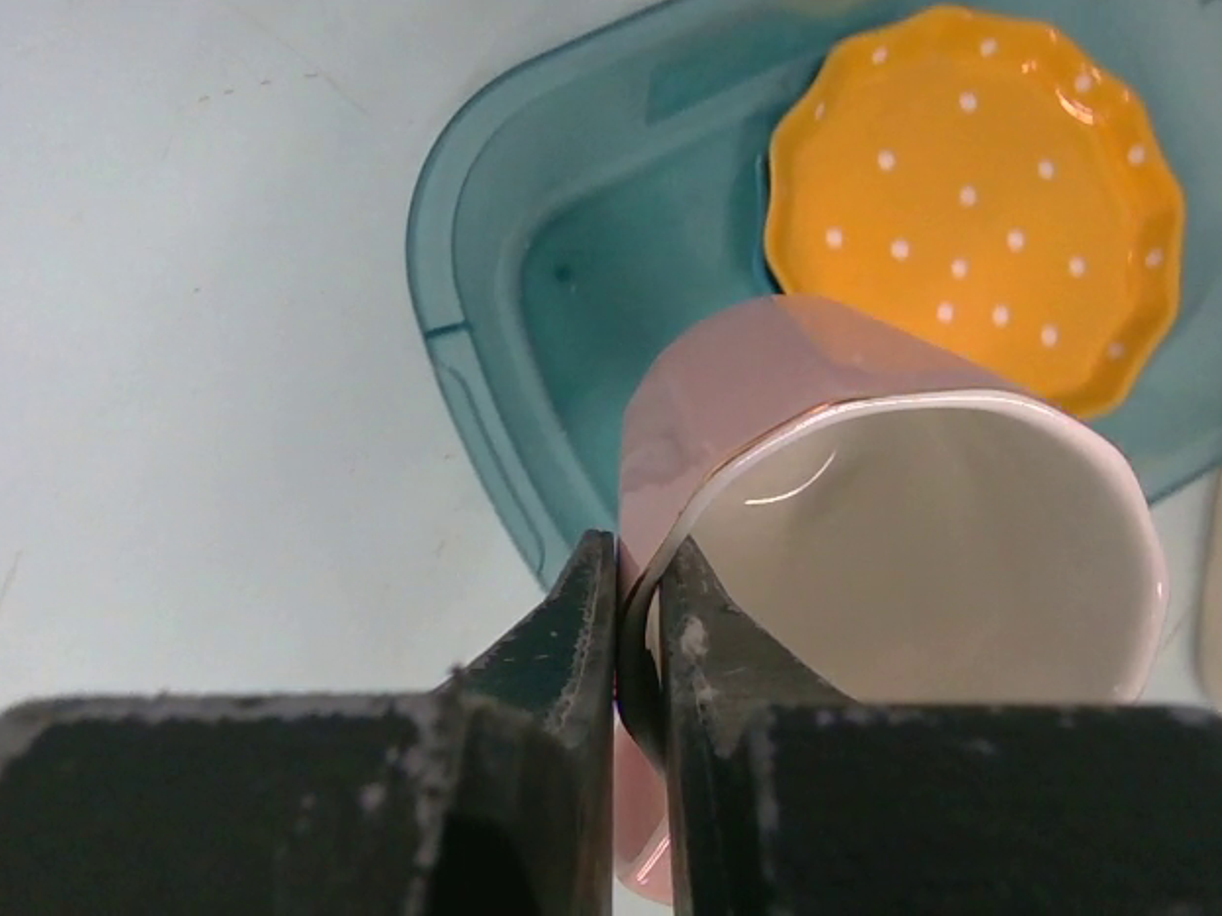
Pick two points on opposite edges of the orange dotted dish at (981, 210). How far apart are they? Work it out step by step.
Real span ≈ 18.9 cm
Edge pixels: (795, 106), (1177, 269)
Span in pixels = √((1177 − 795)² + (269 − 106)²) = 415 px
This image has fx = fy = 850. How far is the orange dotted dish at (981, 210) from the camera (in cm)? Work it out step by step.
Depth = focal length × real span ÷ span in pixels = 850 × 18.9 ÷ 415 = 38.7 cm
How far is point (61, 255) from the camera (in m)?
0.351
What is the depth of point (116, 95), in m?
0.354
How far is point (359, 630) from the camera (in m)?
0.370
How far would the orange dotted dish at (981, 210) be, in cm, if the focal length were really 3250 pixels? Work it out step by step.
Depth = focal length × real span ÷ span in pixels = 3250 × 18.9 ÷ 415 = 148.0 cm
